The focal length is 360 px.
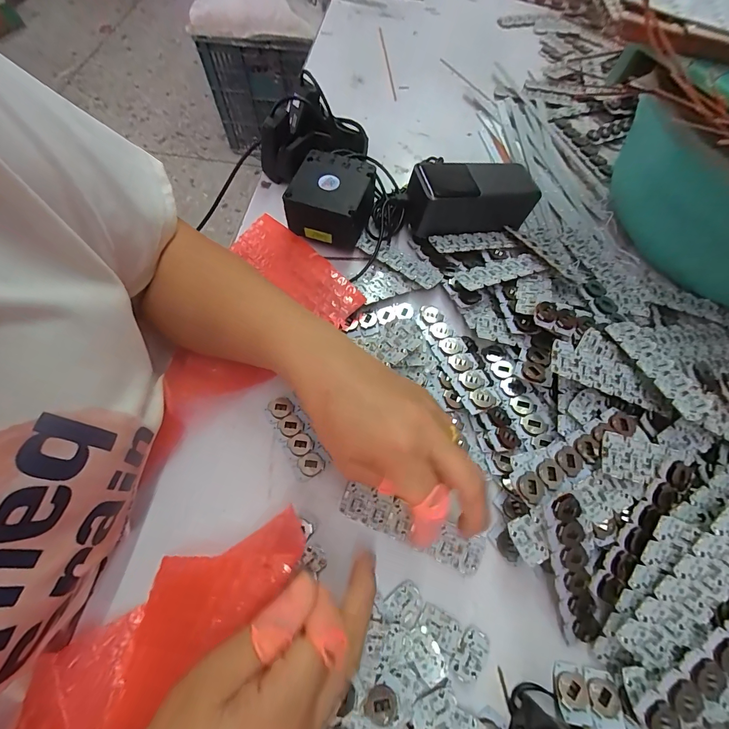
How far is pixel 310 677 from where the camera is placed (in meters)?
0.167

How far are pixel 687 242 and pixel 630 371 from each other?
16.2 centimetres

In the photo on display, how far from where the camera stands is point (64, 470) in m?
0.176

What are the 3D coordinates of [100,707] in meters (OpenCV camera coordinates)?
(-0.155, 0.201, 0.211)

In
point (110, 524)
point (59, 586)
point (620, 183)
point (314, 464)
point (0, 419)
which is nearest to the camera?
point (0, 419)

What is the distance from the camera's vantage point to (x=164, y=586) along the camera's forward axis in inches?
9.60

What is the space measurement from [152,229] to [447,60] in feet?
1.744

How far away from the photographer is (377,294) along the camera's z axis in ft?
1.130

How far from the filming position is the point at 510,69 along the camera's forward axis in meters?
0.504

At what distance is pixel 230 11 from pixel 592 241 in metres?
1.404

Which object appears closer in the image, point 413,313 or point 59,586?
point 59,586

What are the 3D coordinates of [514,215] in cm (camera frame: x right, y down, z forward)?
(15.5, -15.4, 37.1)

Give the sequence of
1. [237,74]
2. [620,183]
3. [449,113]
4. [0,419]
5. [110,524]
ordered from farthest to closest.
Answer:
1. [237,74]
2. [449,113]
3. [620,183]
4. [110,524]
5. [0,419]

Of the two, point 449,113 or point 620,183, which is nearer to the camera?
point 620,183

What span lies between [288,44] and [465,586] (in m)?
1.474

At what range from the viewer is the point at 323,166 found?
354 millimetres

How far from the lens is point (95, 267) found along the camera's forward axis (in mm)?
219

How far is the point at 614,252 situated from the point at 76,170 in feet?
1.491

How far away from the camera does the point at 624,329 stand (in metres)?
0.294

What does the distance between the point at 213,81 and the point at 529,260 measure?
1464 millimetres

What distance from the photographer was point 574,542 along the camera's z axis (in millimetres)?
231

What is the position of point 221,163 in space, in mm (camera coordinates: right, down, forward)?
(-591, -827, 1478)

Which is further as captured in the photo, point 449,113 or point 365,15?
point 365,15
